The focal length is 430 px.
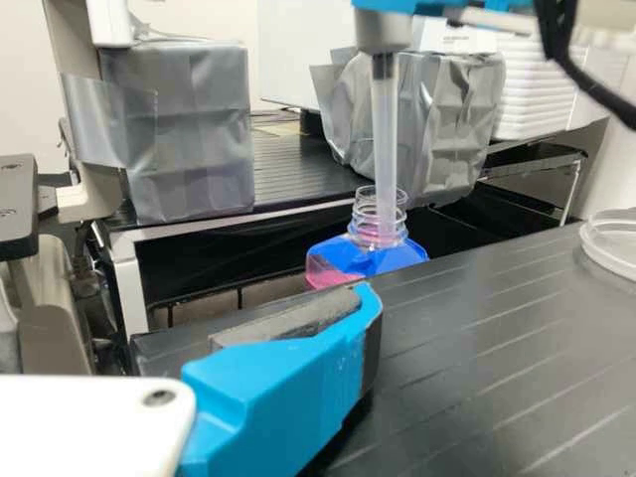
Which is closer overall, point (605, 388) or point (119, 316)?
point (605, 388)

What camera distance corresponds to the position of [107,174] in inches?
11.61

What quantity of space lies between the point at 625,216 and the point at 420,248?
16.1cm

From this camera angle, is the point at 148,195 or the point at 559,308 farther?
the point at 148,195

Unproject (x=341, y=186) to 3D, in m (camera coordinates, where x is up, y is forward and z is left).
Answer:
(0.049, 0.405, -0.022)

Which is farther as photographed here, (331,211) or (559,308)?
(331,211)

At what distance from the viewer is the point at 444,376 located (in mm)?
173

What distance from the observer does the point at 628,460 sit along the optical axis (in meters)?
0.14

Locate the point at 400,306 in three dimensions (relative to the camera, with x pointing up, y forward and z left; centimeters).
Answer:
(-3.4, 21.9, -4.2)

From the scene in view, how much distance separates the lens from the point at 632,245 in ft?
0.98

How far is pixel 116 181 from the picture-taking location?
0.30 meters

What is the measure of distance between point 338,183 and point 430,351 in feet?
0.82

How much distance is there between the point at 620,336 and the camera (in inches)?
8.01

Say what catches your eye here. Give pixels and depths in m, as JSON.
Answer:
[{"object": "bottle", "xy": [368, 253], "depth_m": 0.269}]

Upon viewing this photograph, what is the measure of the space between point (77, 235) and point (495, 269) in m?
0.31

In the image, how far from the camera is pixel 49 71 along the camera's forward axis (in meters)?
0.88

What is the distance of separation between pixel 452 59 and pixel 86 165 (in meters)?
0.28

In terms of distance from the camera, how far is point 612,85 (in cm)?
56.7
